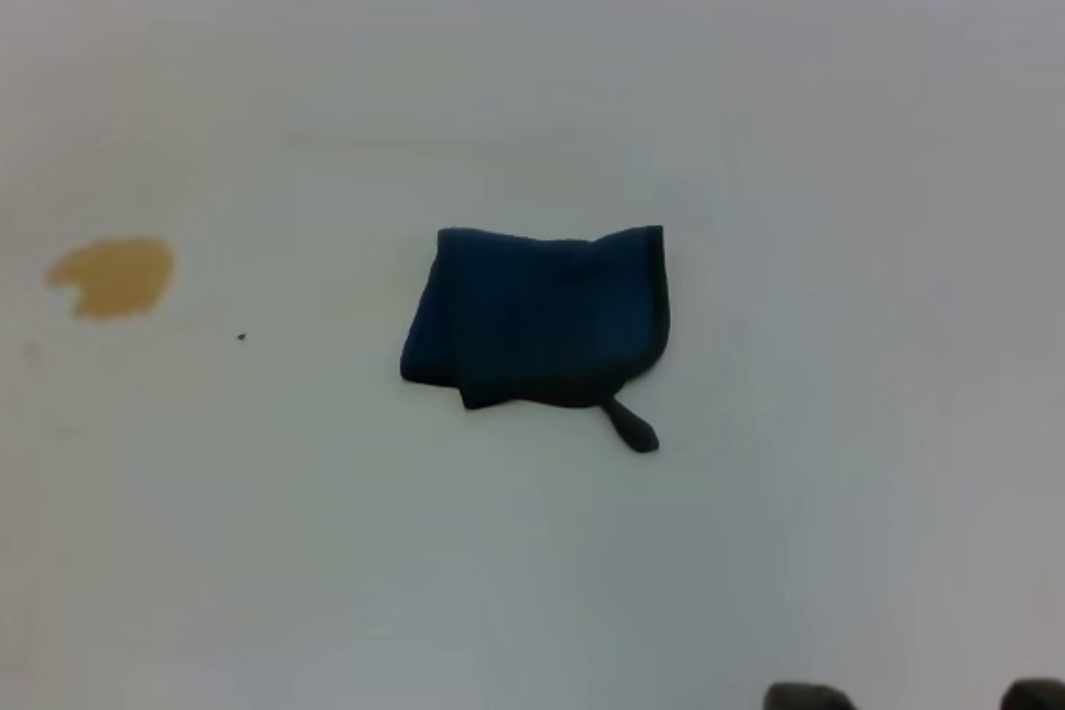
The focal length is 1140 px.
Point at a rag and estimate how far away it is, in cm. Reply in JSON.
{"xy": [540, 316], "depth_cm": 57.9}
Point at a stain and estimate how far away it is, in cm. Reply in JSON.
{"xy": [113, 273], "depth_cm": 64.0}
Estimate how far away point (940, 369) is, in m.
0.57
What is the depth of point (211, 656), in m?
0.51
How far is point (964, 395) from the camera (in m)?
0.56
